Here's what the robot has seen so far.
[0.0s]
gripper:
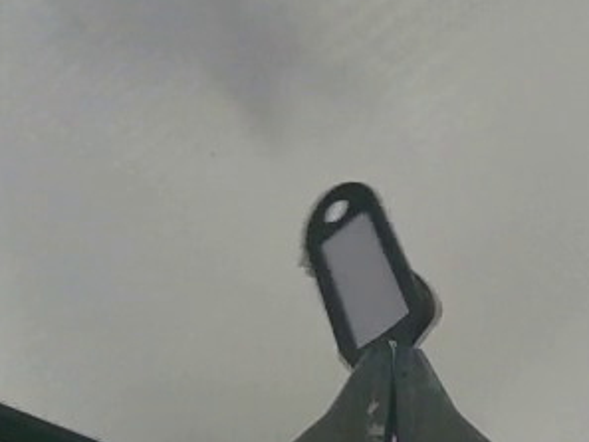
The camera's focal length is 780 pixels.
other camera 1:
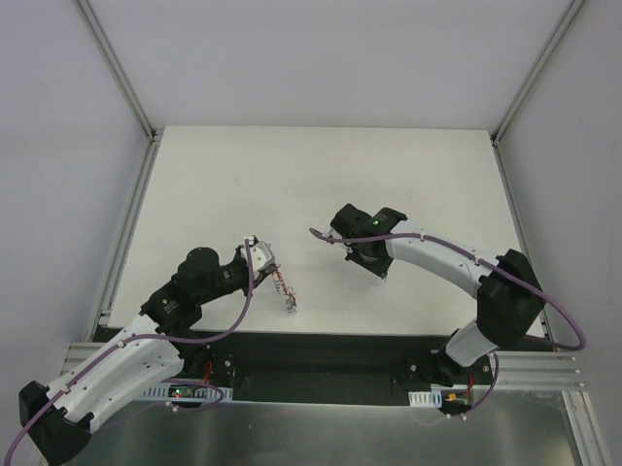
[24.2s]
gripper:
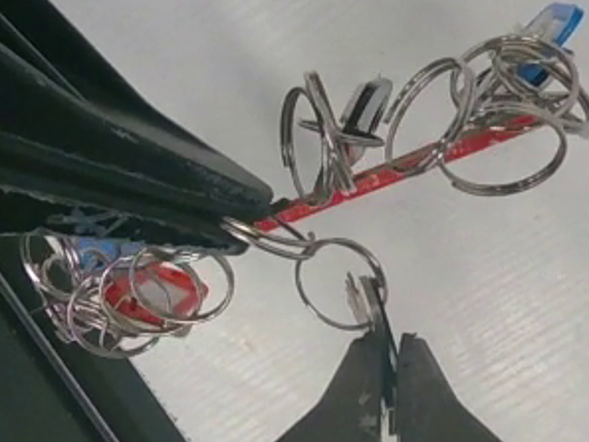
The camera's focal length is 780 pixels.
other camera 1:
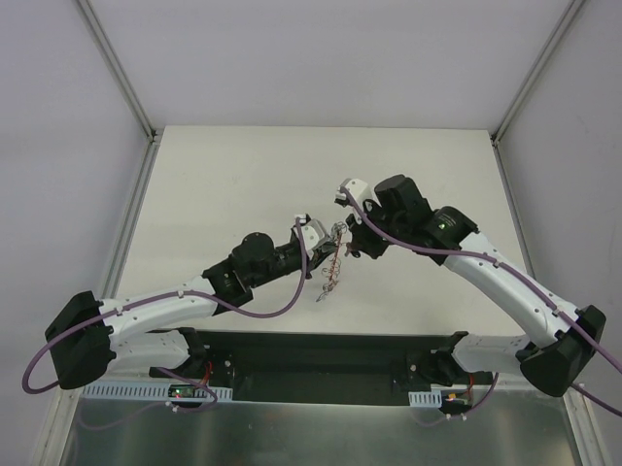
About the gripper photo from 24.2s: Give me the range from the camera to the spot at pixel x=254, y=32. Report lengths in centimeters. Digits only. 35.5
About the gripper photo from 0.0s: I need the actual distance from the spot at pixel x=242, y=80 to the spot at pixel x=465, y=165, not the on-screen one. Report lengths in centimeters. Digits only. 7.6
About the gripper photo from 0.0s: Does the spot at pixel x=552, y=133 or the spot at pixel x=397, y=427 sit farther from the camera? spot at pixel x=552, y=133
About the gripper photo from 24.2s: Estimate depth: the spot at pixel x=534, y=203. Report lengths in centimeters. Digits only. 33.6
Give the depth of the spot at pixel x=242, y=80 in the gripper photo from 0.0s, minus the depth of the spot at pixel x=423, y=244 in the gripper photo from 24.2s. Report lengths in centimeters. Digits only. -14.6
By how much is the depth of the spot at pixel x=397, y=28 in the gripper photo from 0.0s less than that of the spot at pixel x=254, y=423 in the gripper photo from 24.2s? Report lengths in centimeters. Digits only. 16.4
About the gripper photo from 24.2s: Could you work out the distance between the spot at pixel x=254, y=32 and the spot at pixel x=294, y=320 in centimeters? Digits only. 13.1
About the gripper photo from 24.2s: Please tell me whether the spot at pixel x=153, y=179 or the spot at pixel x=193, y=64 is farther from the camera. spot at pixel x=193, y=64
